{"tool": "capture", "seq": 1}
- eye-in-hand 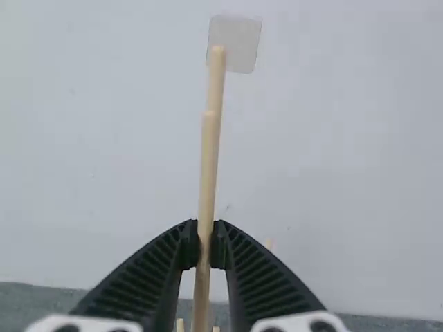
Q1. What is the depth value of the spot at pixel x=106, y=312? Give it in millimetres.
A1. 77 millimetres

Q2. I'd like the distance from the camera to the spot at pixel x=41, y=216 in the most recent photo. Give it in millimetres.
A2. 446 millimetres

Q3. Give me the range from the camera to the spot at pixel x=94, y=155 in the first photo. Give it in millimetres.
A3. 409 millimetres

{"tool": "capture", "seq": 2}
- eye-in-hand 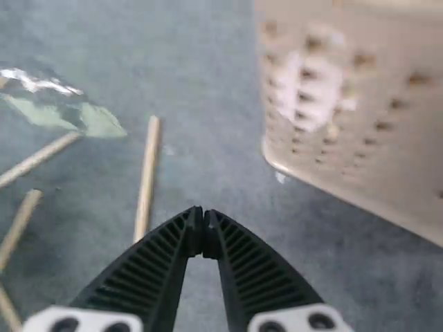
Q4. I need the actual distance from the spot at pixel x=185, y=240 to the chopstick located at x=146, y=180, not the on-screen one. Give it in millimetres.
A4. 127 millimetres

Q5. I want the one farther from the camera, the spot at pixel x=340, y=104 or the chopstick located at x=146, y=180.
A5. the chopstick located at x=146, y=180

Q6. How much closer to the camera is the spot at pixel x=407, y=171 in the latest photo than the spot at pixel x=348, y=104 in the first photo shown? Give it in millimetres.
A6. 235 millimetres

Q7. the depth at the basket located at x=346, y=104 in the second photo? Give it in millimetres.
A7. 117 millimetres

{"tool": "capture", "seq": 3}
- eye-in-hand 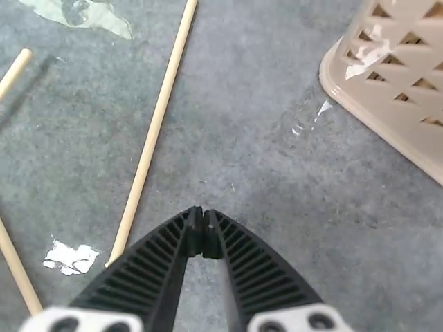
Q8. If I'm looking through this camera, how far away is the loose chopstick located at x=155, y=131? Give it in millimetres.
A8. 179 millimetres

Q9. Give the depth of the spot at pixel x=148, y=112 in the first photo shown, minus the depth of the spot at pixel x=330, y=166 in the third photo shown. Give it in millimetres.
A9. 210 millimetres

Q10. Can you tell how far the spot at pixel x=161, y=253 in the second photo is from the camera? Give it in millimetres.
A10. 101 millimetres

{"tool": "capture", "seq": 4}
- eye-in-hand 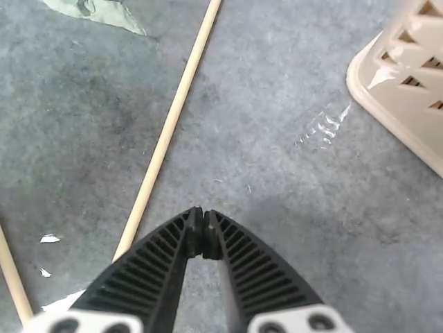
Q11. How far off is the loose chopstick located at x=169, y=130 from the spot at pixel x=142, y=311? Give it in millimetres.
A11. 109 millimetres

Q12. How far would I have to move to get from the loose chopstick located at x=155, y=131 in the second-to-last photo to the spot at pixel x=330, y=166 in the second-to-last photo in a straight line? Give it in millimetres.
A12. 100 millimetres

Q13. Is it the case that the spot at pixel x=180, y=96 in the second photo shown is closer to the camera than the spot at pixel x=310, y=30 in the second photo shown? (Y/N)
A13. N

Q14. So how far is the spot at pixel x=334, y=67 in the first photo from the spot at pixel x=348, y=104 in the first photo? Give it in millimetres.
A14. 48 millimetres

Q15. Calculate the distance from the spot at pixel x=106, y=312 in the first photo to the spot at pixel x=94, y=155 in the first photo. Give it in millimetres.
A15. 366 millimetres

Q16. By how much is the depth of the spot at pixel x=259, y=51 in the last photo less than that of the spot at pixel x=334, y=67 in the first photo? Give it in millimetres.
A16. 178 millimetres

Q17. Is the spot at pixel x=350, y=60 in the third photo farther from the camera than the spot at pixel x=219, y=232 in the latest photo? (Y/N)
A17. Y

